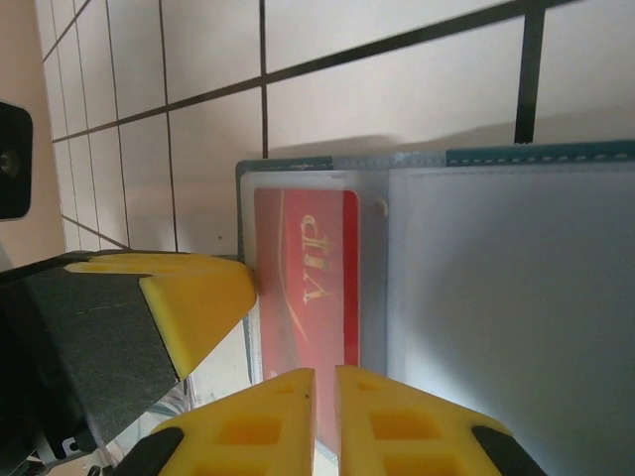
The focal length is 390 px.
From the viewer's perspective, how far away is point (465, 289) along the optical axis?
0.310 ft

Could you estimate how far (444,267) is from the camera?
0.10 metres

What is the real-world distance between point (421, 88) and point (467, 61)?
1.3 cm

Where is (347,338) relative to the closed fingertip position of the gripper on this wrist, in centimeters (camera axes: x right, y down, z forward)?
(0.7, -0.5, 2.5)

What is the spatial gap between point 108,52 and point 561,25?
12.42 inches

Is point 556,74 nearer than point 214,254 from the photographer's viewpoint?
Yes

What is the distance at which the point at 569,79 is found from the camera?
0.253ft

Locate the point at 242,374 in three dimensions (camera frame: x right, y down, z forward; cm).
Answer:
(-3.8, 6.7, 19.8)

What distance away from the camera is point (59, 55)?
0.42m

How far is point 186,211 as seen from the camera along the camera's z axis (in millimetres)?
224

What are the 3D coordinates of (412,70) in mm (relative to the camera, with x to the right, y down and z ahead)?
(25, -45, 103)

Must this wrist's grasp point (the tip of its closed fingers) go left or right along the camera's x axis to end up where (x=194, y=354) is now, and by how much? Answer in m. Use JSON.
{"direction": "left", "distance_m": 0.042}

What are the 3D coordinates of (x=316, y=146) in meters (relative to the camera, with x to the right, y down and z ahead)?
(0.000, -0.033, 0.135)

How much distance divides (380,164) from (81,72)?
36.9 cm

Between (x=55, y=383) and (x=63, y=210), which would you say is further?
(x=63, y=210)

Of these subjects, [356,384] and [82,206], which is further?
[82,206]

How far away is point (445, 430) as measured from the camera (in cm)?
6.2

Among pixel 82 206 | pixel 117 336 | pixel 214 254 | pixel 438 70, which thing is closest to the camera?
pixel 438 70

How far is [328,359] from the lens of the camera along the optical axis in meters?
0.12

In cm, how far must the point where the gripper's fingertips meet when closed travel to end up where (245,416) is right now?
2.7

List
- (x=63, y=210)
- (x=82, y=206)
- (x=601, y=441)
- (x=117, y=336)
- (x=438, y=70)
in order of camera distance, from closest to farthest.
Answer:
(x=601, y=441) → (x=438, y=70) → (x=117, y=336) → (x=82, y=206) → (x=63, y=210)

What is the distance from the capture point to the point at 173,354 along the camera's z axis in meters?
0.12

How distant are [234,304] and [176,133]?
0.13 metres

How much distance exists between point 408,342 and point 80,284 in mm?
99

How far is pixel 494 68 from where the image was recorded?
8.7cm

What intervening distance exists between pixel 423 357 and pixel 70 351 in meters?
0.11

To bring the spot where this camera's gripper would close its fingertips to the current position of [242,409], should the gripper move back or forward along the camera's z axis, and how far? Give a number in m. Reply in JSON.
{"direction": "back", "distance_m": 0.022}
